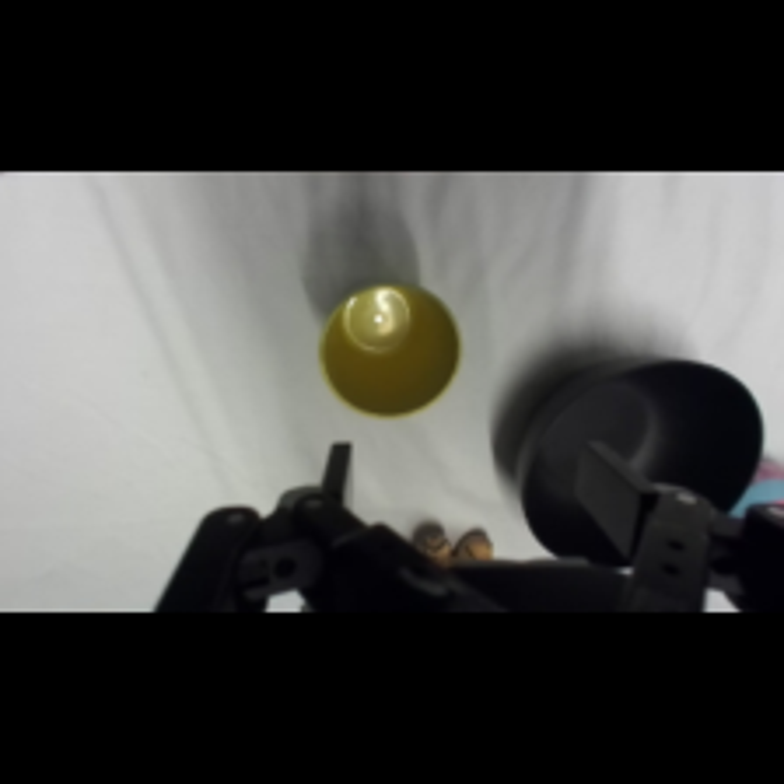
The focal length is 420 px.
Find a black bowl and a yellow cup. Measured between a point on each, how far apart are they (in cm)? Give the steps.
Black bowl: at (691, 425), depth ≈ 33.5 cm
Yellow cup: at (386, 348), depth ≈ 30.9 cm
Offset across the image ≈ 24.8 cm
Depth offset = 33.5 − 30.9 = 2.6 cm
Distance = √(offset across the image² + depth offset²) = √(24.8² + 2.6²) = 24.9 cm
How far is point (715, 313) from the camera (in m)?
0.325
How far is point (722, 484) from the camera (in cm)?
32.6
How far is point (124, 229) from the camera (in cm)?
26.8
